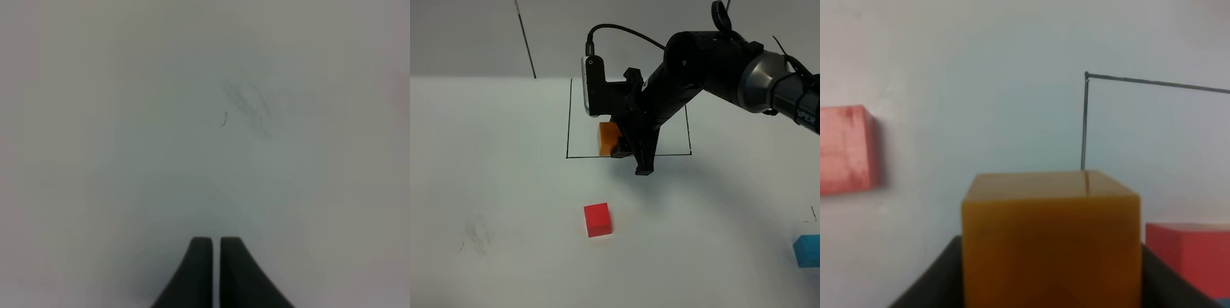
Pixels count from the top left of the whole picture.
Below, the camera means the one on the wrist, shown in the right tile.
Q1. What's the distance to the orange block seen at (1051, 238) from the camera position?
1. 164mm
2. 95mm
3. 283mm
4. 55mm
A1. 2. 95mm

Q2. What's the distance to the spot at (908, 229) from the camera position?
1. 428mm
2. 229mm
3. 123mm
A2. 2. 229mm

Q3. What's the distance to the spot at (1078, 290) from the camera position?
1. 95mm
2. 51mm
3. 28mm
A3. 1. 95mm

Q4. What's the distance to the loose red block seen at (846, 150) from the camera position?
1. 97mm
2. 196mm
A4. 2. 196mm

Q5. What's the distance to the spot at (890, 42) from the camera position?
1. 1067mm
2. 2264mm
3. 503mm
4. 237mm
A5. 4. 237mm

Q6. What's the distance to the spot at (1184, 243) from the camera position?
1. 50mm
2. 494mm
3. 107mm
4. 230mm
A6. 4. 230mm

